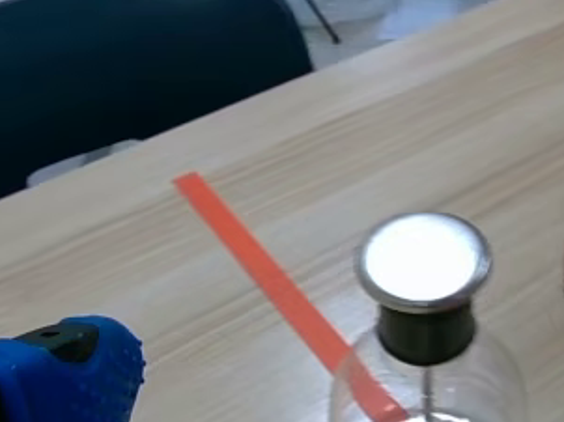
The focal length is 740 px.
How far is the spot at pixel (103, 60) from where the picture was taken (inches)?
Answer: 25.7 in
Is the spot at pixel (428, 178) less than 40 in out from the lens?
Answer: yes
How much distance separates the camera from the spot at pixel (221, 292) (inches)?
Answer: 18.7 in
